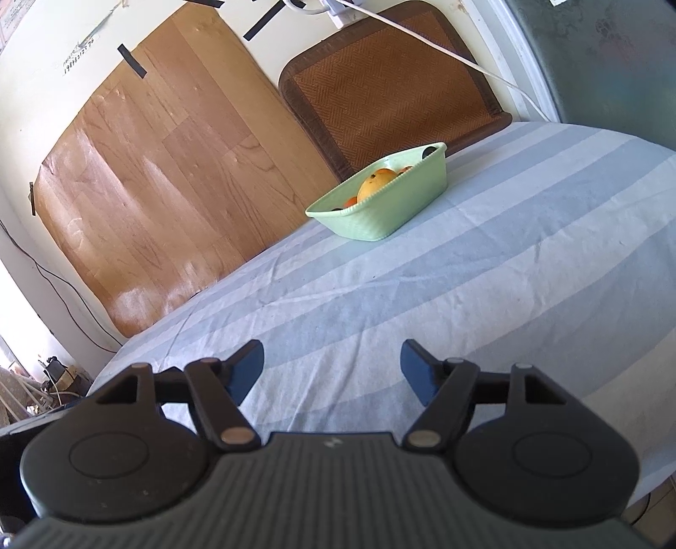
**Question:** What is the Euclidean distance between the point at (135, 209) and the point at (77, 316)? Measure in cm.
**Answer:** 45.6 centimeters

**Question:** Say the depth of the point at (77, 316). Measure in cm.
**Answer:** 75.7 centimeters

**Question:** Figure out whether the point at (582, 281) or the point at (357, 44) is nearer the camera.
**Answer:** the point at (582, 281)

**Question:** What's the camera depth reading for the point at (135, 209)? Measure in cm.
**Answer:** 65.3 centimeters

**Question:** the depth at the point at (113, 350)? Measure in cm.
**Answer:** 81.0 centimeters

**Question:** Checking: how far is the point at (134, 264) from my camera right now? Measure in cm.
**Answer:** 72.0 centimeters

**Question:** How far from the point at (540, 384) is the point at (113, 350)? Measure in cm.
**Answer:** 107.6 centimeters

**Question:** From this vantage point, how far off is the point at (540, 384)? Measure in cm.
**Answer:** 7.1 centimeters

